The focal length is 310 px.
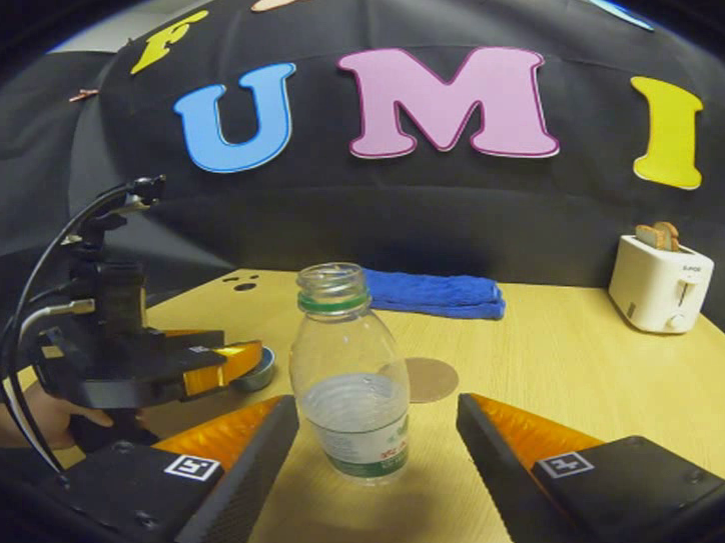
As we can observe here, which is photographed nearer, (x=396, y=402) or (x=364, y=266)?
(x=396, y=402)

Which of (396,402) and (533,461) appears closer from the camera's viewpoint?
(533,461)

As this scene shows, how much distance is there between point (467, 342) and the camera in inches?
15.60

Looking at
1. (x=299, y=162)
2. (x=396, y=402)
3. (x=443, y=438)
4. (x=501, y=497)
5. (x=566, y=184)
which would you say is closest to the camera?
(x=501, y=497)

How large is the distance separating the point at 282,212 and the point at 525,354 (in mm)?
537

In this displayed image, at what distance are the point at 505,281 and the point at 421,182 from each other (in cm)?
28.7

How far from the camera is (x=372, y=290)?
0.569 m

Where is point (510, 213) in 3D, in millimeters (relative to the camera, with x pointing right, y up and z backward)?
(262, 125, -489)

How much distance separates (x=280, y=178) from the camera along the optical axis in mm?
559

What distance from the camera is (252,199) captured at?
604mm

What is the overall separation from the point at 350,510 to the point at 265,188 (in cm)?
61.3

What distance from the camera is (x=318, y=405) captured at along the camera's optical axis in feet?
0.475

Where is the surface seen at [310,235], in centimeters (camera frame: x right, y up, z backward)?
(-10.9, 8.8, -63.7)

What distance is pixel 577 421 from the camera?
20.8cm

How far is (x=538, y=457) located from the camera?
0.228 feet

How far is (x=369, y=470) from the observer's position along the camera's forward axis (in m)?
0.164

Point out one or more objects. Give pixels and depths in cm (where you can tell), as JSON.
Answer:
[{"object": "coaster", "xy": [429, 379], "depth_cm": 32.5}, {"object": "teacup", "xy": [259, 368]}, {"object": "water bottle", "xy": [347, 378]}]

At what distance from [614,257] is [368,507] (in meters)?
0.644
